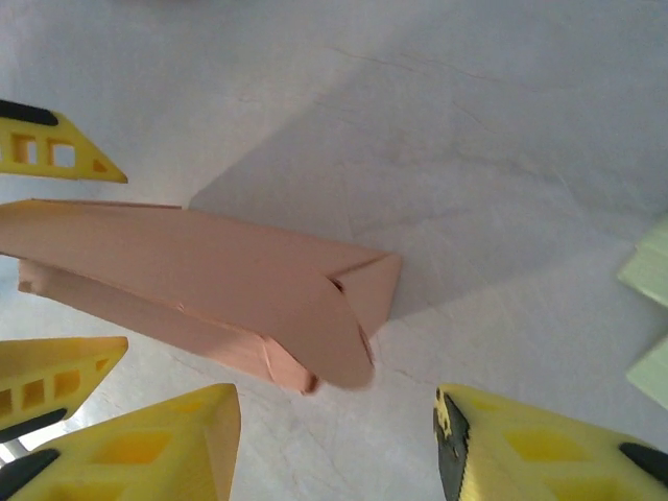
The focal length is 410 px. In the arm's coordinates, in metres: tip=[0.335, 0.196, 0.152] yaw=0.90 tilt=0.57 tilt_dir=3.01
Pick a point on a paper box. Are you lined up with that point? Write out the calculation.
Paper box: pixel (284, 307)
Going straight down, the gripper lands at: (365, 374)
Offset right in the image ≈ -0.019 m
Offset up in the image ≈ 0.021 m
Image right, in the arm's axes = (cos(yaw), sin(yaw)) = (cos(0.90), sin(0.90)) = (0.622, 0.783)
Image up, in the arm's axes = (-sin(yaw), cos(yaw)) = (-0.783, 0.622)
Move = offset right × image right + offset up × image up = -0.019 × (0.622, 0.783) + 0.021 × (-0.783, 0.622) = (-0.028, -0.002) m
Goal = tip + move = (0.335, 0.196) + (-0.028, -0.002) = (0.307, 0.194) m
Distance to move = √((-0.028)² + (-0.002)²) = 0.028 m
Lined up (within 0.02 m)? 0.028 ≥ 0.02, so no
